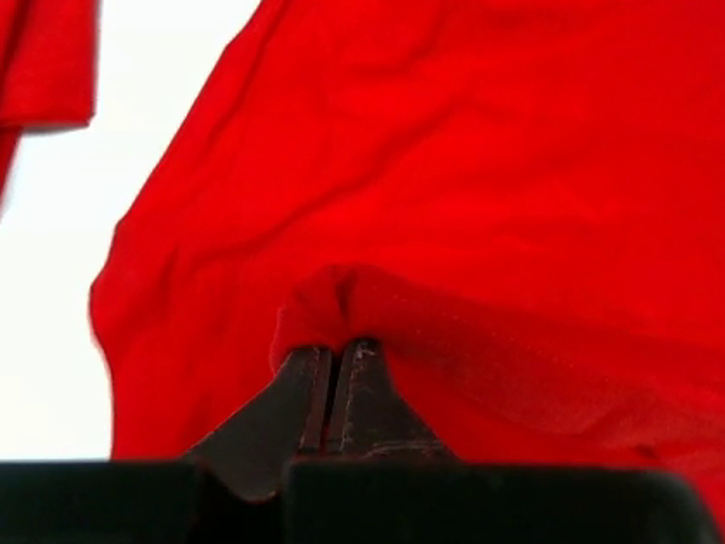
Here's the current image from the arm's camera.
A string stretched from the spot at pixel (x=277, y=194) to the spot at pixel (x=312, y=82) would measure 45mm.
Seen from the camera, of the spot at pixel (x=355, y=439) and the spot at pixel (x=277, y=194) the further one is the spot at pixel (x=277, y=194).
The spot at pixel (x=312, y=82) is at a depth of 260mm.
